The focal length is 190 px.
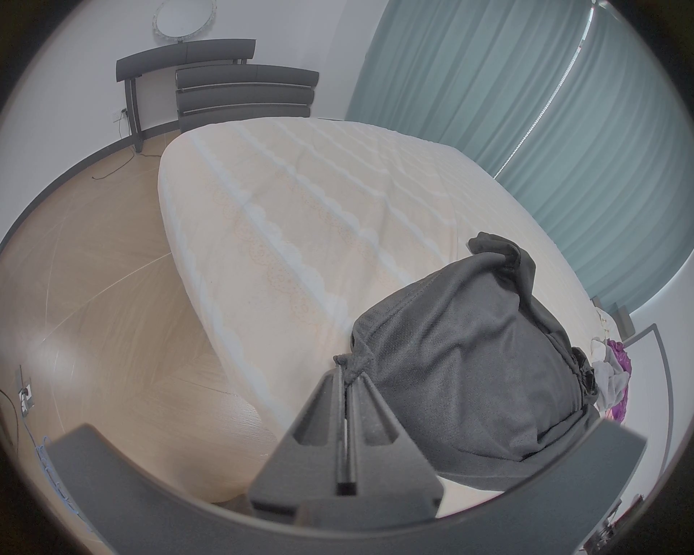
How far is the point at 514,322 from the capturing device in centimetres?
16.9

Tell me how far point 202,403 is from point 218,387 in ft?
0.198

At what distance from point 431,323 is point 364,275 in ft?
0.221

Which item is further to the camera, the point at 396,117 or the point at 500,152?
the point at 396,117

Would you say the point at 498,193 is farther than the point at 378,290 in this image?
Yes

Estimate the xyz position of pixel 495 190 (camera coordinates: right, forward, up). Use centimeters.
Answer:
(66.3, 65.0, 38.8)

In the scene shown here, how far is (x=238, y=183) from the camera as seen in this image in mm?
176

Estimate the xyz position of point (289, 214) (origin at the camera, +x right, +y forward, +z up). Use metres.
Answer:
(-0.055, 0.171, 0.061)

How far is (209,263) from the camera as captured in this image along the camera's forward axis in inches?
5.15

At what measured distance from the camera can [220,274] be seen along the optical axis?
12.8cm

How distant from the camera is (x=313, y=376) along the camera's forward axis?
0.360ft

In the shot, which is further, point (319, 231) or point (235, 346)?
point (319, 231)

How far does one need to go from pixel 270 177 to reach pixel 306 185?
0.148 feet

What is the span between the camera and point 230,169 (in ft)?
0.608

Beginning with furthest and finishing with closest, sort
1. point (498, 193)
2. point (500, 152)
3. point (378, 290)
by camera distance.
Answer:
point (500, 152) → point (498, 193) → point (378, 290)

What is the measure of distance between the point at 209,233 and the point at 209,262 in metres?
0.030

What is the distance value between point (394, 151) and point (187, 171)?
0.416 meters

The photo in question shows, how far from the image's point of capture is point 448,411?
0.102 m

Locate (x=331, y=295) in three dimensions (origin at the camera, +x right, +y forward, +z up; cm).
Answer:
(-1.2, 14.1, -1.4)

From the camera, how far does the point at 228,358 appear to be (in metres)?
0.112

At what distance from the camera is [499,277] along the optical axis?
202 mm

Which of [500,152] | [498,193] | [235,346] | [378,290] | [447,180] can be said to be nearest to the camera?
[235,346]

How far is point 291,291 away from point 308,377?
61mm
